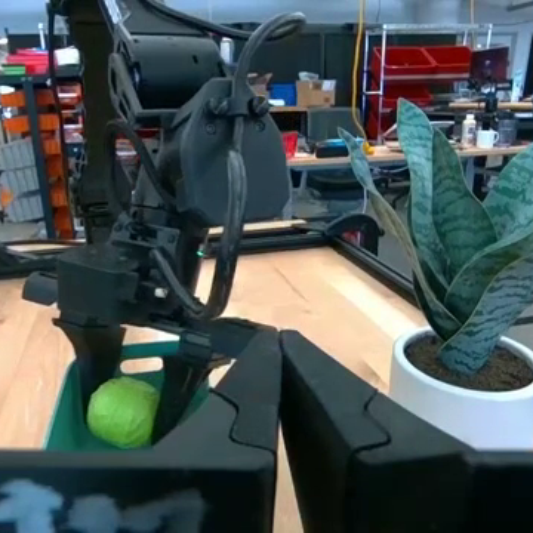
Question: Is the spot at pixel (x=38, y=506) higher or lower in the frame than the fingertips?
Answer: Lower.

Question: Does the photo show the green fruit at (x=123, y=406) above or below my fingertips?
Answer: Below.

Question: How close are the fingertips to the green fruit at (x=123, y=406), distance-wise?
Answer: About 23.0 cm.

